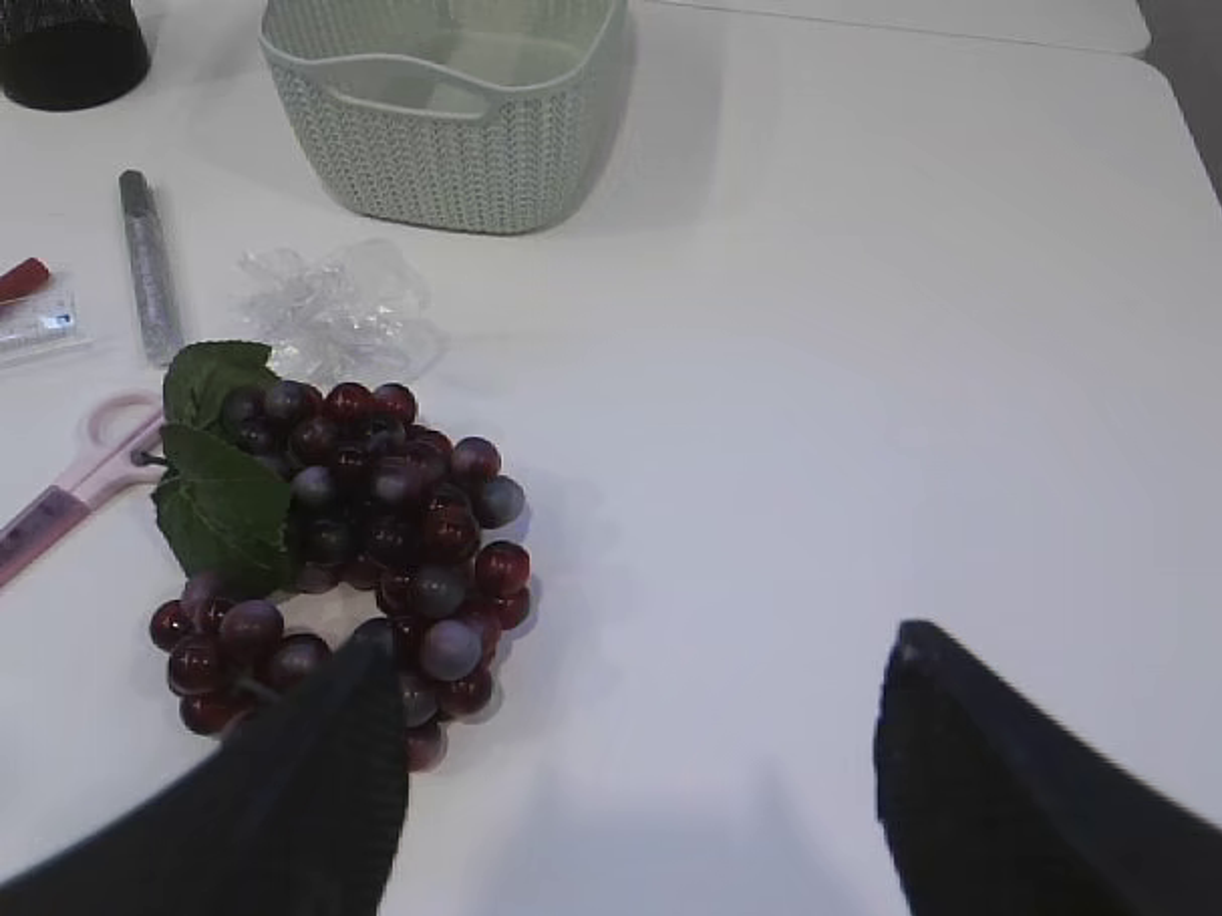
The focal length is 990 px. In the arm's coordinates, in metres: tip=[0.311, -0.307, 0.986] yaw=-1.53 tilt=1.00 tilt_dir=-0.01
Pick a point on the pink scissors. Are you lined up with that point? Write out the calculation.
Pink scissors: pixel (105, 468)
Spot straight below the gripper: (567, 914)
Gap right in the picture ≈ -0.183 m
Gap up in the picture ≈ 0.162 m
Picture right, in the arm's axes = (cos(yaw), sin(yaw)) = (cos(-1.53), sin(-1.53)) = (0.041, -0.999)
Picture up, in the arm's axes = (-sin(yaw), cos(yaw)) = (0.999, 0.041)
Move = gap right · picture right + gap up · picture up = -0.183 · (0.041, -0.999) + 0.162 · (0.999, 0.041) = (0.154, 0.189) m
Goal = tip + move = (0.311, -0.307) + (0.154, 0.189) = (0.465, -0.118) m
Length of the move = √(0.154² + 0.189²) = 0.244 m
Lined up (within 0.02 m)? 0.244 ≥ 0.02, so no
